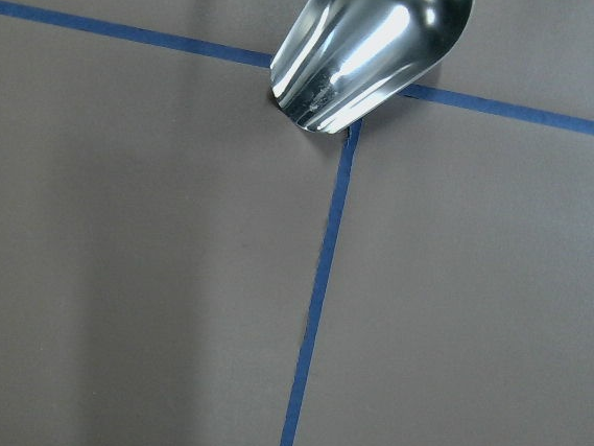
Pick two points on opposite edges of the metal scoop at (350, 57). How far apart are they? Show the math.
Physical span: about 11.5 cm
Edge pixels: (274, 57), (442, 57)
Apparent span = 442 - 274 = 168 px
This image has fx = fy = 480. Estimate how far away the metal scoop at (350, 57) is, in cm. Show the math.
Distance from the camera = focal length * physical span / apparent span = 480 * 11.5 / 168 = 32.9 cm
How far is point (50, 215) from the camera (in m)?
0.37
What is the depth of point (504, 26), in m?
0.36
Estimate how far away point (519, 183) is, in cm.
36.6
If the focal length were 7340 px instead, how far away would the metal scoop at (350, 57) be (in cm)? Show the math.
Distance from the camera = focal length * physical span / apparent span = 7340 * 11.5 / 168 = 502.4 cm
